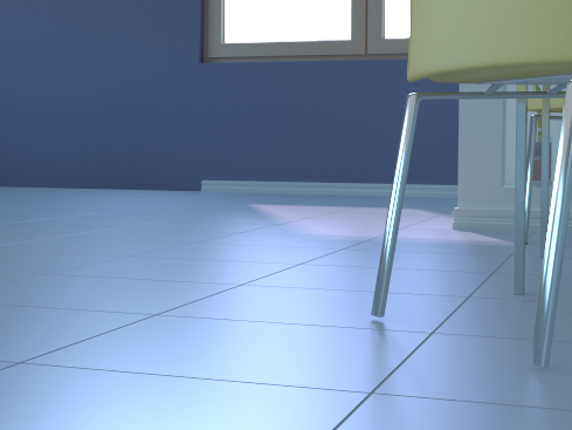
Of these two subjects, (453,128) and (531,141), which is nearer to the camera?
(531,141)

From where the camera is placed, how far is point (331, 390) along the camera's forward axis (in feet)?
3.33

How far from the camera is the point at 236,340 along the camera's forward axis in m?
1.27

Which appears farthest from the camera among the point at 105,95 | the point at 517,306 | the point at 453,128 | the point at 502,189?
the point at 105,95

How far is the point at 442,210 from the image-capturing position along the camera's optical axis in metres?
4.16

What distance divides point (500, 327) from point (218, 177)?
4403 millimetres

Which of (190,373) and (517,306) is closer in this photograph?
(190,373)

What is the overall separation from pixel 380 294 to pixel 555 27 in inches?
18.1

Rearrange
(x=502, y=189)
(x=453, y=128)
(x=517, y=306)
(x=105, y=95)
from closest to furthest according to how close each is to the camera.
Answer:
(x=517, y=306) < (x=502, y=189) < (x=453, y=128) < (x=105, y=95)

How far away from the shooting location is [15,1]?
6.06 metres

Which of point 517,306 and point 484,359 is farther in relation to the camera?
point 517,306

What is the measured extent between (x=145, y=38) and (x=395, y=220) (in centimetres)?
460

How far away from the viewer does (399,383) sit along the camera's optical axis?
1.05 meters

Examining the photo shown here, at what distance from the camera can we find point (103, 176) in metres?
5.95

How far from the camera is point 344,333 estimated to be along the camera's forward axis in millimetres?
1334

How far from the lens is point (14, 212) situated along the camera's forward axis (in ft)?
12.2

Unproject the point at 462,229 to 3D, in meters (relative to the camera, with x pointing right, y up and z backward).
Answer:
(0.53, -0.04, -3.14)

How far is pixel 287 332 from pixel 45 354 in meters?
0.32

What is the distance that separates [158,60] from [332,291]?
4270mm

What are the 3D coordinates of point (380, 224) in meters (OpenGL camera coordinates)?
(0.30, -0.03, -3.32)

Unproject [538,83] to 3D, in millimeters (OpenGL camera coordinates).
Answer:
(354, 184, -1458)

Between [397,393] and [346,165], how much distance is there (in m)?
4.53

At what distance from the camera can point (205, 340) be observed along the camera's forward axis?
1272mm
